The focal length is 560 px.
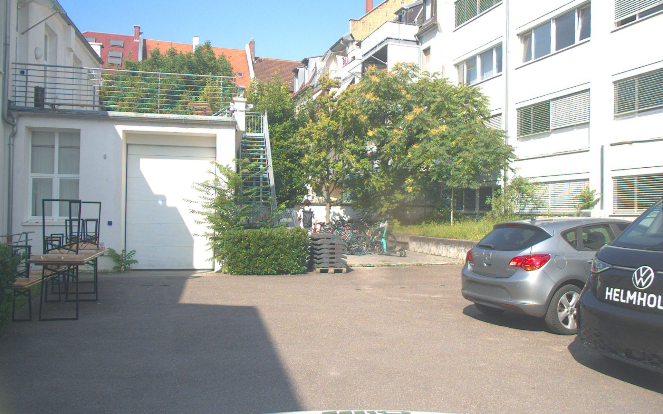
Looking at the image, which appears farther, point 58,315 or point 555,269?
point 58,315

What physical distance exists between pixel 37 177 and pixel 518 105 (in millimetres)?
18413

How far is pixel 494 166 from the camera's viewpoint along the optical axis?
20.8 meters

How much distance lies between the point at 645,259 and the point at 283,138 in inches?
898

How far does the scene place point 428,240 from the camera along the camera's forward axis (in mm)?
19825

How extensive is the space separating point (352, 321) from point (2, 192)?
10.7 m

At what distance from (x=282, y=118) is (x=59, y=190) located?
543 inches

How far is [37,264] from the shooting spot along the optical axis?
23.9ft

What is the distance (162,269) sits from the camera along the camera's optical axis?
15.7m

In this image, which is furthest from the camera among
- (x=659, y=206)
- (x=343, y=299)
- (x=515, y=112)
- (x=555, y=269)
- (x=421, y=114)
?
(x=515, y=112)

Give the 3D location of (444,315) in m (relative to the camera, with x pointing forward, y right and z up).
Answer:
(8.54, 1.64, -1.63)

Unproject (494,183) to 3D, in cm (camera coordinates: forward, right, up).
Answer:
(2541, 717, 89)

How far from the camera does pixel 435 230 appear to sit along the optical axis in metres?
19.8

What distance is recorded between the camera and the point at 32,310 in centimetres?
806

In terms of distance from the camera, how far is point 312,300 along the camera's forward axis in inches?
386

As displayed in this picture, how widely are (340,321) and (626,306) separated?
3.88 meters

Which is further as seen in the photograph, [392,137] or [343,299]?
[392,137]

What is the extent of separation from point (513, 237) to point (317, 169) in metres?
14.8

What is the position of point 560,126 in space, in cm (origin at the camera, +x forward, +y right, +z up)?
(2141, 860, 283)

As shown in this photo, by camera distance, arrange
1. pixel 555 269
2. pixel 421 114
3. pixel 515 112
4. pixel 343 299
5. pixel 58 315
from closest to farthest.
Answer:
pixel 555 269 → pixel 58 315 → pixel 343 299 → pixel 421 114 → pixel 515 112

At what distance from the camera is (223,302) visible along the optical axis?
9280mm

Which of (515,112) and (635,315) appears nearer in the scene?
(635,315)

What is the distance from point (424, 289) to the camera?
451 inches
